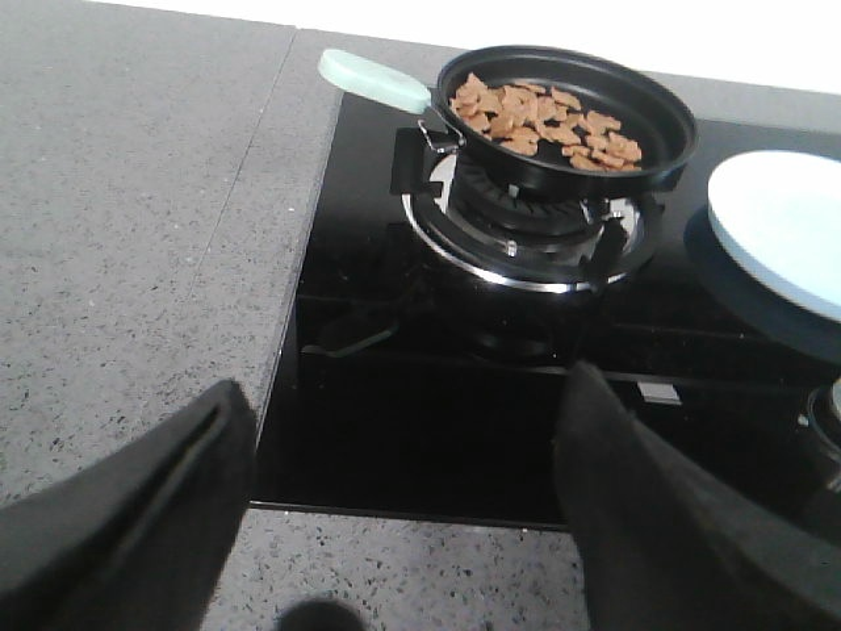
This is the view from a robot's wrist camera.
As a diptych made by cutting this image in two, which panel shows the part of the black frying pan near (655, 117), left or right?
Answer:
right
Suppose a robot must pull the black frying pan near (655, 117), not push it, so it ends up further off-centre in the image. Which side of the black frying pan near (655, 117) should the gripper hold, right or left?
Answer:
right
